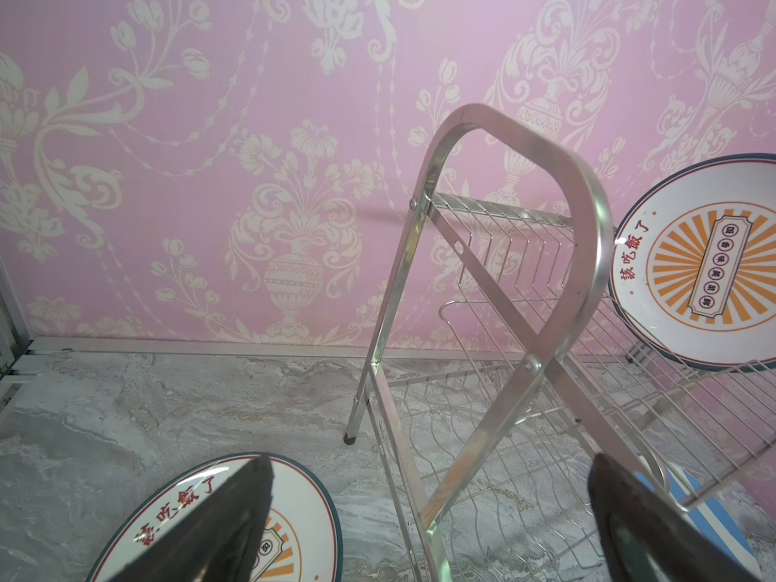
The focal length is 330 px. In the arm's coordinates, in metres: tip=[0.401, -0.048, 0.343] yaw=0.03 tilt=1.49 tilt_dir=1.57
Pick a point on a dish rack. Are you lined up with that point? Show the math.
Dish rack: pixel (490, 433)
Where the gripper would land if it went straight down: below the image
Gap right in the image ≈ 0.057 m
Gap up in the image ≈ 0.063 m
Image right, in the arm's axes = (cos(yaw), sin(yaw)) = (cos(0.03), sin(0.03)) = (1.000, 0.030)
Image up, in the arm's axes = (-sin(yaw), cos(yaw)) = (-0.030, 1.000)
Move = gap right × image right + gap up × image up = 0.057 × (1.000, 0.030) + 0.063 × (-0.030, 1.000) = (0.055, 0.065) m
Target = tip + move = (0.401, -0.048) + (0.055, 0.065) = (0.456, 0.017) m
Distance to move = √(0.055² + 0.065²) = 0.085 m
Lined up (within 0.02 m)? 0.085 ≥ 0.02, so no
